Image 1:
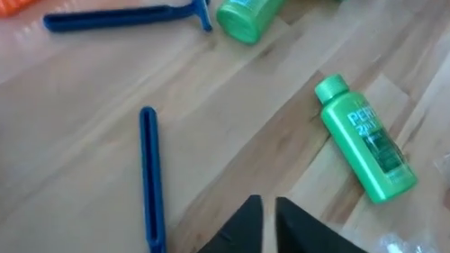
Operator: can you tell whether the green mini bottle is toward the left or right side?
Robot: Right.
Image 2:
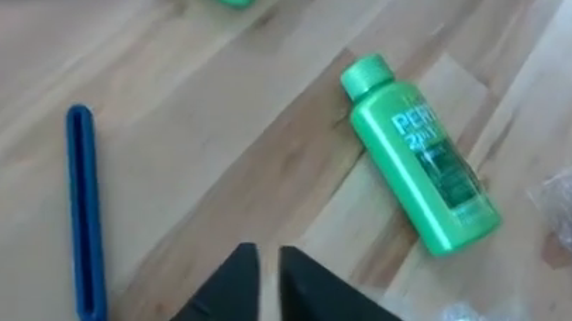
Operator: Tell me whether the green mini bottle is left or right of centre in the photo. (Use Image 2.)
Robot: Right.
